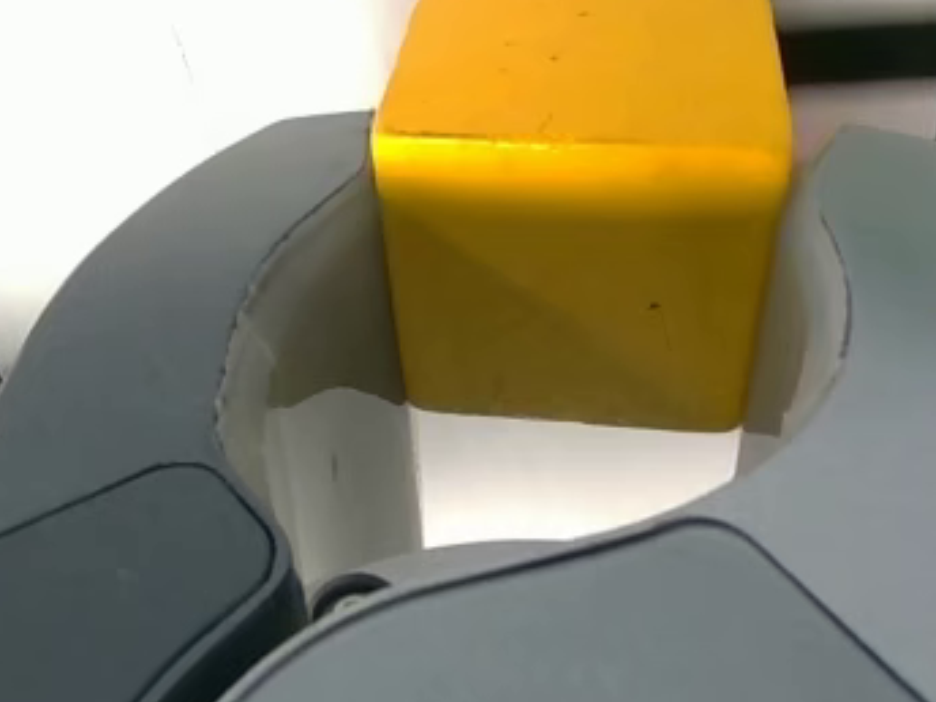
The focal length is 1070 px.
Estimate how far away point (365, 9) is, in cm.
22.1
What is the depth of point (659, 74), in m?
0.111
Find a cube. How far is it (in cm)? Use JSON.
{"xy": [589, 180], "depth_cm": 10.4}
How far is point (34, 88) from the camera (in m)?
0.246
